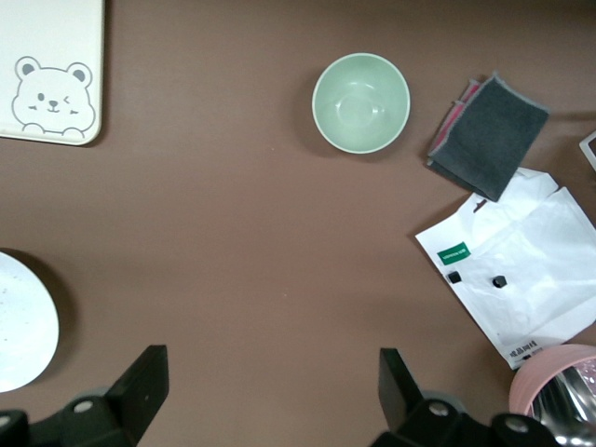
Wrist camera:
- Quick one: depth of the plate at column 22, row 334? Tell me briefly.
- Around 0.540 m.
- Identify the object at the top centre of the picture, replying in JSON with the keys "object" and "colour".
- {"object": "bowl", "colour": "light green"}
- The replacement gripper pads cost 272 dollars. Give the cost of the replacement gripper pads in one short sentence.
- The replacement gripper pads cost 272 dollars.
- Based on this photo, what's the distance between the plate at column 22, row 334 and the green bowl at column 359, row 102? Tell me briefly.
- I'd say 0.603 m.
- Along the viewing direction, how far away is the green bowl at column 359, row 102? Tell me briefly.
- Approximately 0.488 m.
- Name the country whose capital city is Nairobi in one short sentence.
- Nairobi is the capital of Kenya.
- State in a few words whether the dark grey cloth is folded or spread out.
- Folded
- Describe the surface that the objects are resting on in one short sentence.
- The objects are on a plain brown surface.
